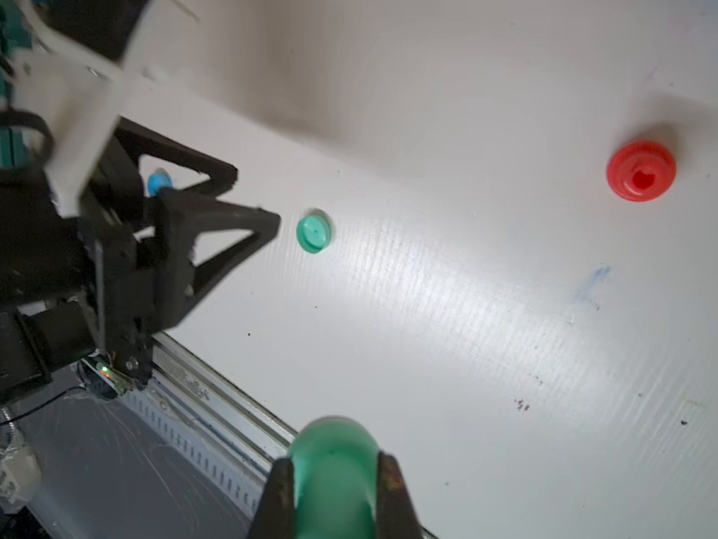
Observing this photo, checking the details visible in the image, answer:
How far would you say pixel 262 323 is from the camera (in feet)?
1.165

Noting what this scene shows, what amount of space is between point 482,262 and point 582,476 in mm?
134

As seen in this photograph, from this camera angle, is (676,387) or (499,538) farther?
(499,538)

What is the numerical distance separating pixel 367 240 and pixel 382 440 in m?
0.148

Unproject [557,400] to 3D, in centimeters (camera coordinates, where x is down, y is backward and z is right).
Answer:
(7.1, -26.2, 11.6)

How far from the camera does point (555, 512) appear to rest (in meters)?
0.284

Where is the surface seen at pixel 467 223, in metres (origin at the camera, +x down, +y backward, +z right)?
(-0.026, -0.254, 0.064)

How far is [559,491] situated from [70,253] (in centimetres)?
30.4

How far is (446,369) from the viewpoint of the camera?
0.289m

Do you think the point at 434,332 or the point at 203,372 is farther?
the point at 203,372

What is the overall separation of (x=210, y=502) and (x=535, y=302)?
1.343ft

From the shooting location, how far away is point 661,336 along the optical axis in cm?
22.7

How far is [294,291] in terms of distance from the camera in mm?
330

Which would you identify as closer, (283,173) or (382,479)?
(382,479)

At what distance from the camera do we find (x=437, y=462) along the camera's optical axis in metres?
0.314

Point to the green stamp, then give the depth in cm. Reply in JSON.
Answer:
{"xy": [332, 517], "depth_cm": 8.8}

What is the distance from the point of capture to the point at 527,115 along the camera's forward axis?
0.733 feet

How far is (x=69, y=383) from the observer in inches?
20.76
